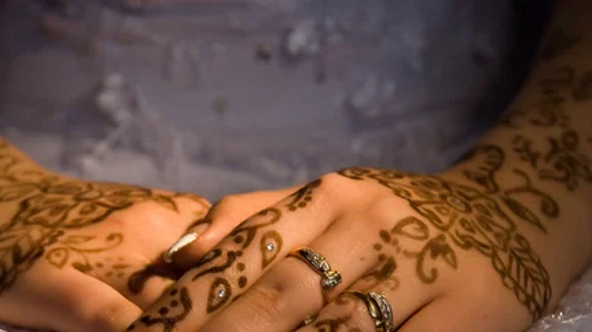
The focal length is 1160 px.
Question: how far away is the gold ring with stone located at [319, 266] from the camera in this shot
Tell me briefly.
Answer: Somewhere near 0.369 m.

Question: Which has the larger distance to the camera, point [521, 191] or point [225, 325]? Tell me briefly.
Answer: Point [521, 191] is further.

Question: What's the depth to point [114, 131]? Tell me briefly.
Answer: Somewhere near 0.517 m.

